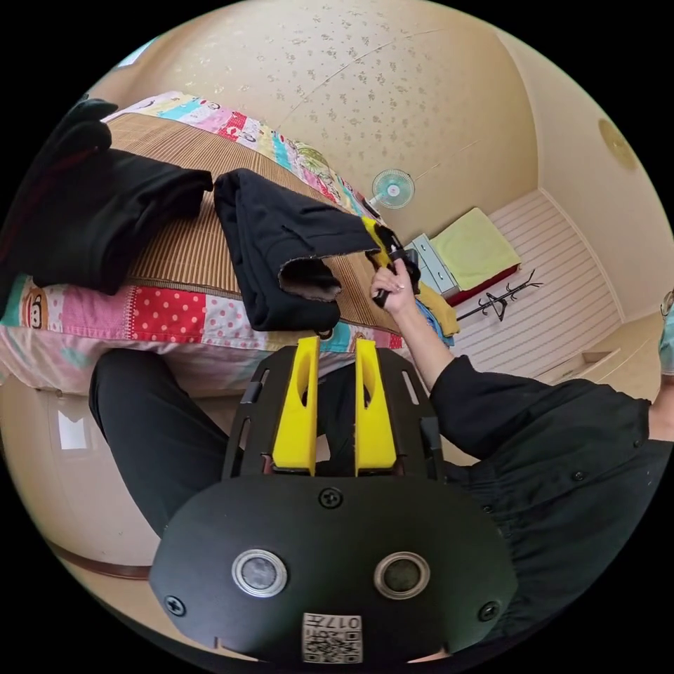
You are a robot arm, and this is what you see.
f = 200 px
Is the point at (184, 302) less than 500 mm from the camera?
yes
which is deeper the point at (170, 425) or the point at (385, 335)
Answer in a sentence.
The point at (385, 335) is the farther one.
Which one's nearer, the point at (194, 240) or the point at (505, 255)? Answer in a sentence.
The closer one is the point at (194, 240).
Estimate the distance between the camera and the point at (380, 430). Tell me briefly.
71 mm from the camera.
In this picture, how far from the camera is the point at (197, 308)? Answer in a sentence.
The depth is 234 mm.
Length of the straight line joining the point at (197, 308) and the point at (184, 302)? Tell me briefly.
21 mm or so.
